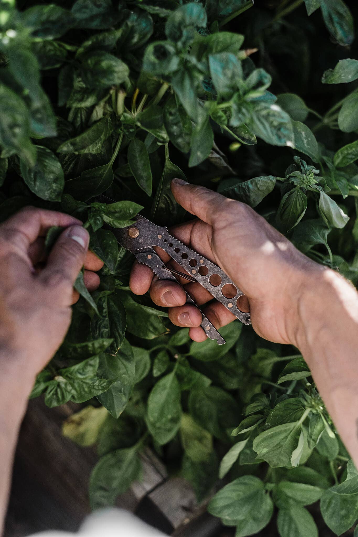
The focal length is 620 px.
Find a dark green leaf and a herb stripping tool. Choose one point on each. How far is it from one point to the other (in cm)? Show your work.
Dark green leaf: at (122, 377), depth: about 46.9 cm
Herb stripping tool: at (186, 260), depth: about 48.5 cm
Gap in the image plane: about 10.0 cm
Depth gap = 48.5 - 46.9 = 1.6 cm
Straight-line distance = sqrt(gap in the image plane^2 + depth gap^2) = sqrt(10.0^2 + 1.6^2) = 10.1 cm
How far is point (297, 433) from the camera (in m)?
0.471
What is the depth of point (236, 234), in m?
0.459
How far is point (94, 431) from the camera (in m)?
0.632
